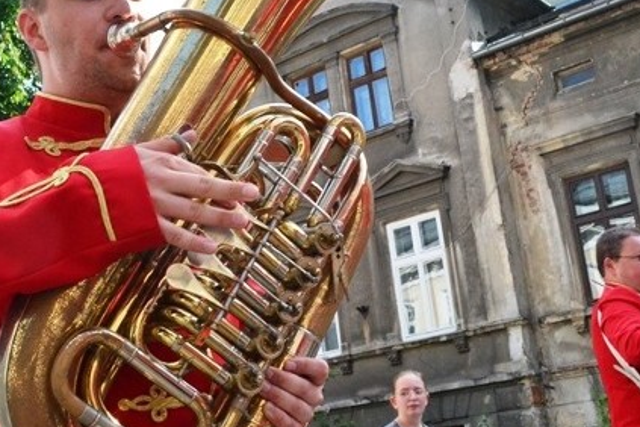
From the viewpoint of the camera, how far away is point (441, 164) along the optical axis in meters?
20.8

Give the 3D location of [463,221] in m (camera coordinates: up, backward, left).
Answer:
(-0.15, -20.41, -2.67)

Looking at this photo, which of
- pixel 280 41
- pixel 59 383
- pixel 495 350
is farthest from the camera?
pixel 495 350

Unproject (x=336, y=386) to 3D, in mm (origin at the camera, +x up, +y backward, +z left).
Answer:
(-3426, -21568, -321)

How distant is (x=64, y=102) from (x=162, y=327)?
0.68 meters

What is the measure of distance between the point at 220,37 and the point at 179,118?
0.64 ft

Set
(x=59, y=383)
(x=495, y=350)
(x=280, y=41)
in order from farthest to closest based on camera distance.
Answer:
(x=495, y=350), (x=280, y=41), (x=59, y=383)

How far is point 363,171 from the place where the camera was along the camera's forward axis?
2327 mm

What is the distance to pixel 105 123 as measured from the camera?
238 cm

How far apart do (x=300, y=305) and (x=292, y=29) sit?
646mm

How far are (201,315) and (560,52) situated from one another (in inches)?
748

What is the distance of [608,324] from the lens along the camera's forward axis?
5784 mm

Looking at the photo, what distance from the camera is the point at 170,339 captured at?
1913 millimetres

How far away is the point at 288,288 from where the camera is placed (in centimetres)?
205

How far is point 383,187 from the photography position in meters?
21.5

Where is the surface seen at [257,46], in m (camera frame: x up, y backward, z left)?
(0.33, -2.13, 0.12)

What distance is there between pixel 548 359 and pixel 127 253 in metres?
18.1

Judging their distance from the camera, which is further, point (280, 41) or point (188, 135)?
point (280, 41)

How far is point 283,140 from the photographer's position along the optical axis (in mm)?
2195

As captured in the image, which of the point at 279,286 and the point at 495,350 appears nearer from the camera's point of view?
the point at 279,286

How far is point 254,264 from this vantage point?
2.01 metres

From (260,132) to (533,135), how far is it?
727 inches

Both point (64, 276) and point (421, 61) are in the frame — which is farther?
point (421, 61)
